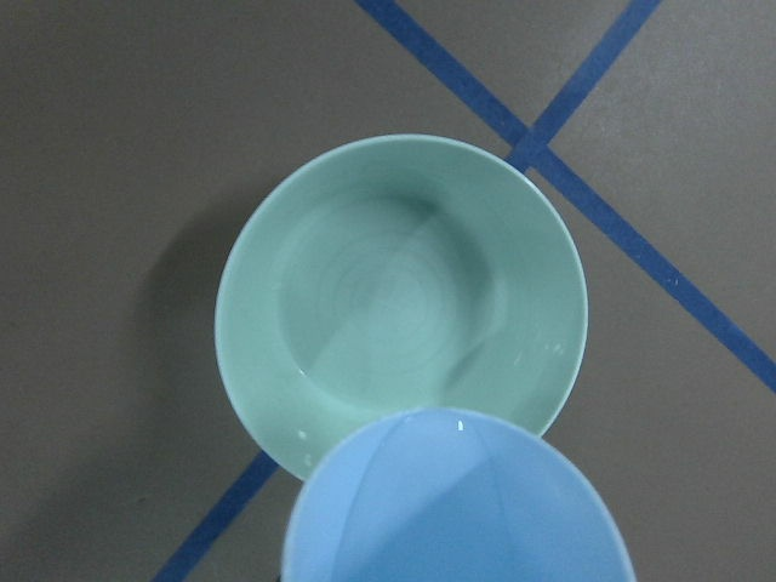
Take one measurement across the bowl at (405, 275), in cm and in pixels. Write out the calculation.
True span ≈ 11.6 cm
Edge pixels: (214, 331), (580, 262)
Span in the image = √((580 − 214)² + (331 − 262)²) = 372 px
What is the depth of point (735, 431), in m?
0.248
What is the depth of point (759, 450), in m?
0.251
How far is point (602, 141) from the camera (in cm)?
22.3
